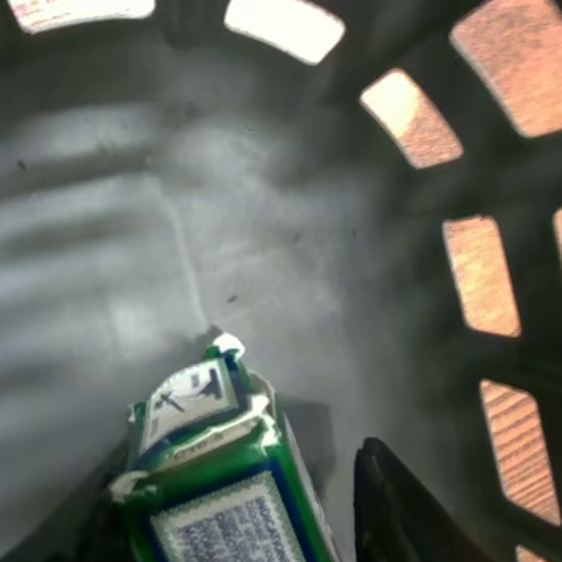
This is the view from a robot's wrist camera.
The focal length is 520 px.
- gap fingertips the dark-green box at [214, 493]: 2.1 cm
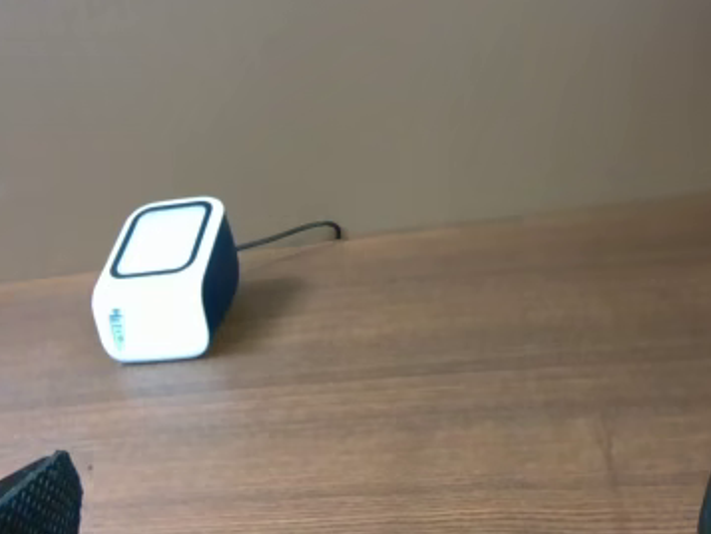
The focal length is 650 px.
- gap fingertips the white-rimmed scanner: 41.4 cm
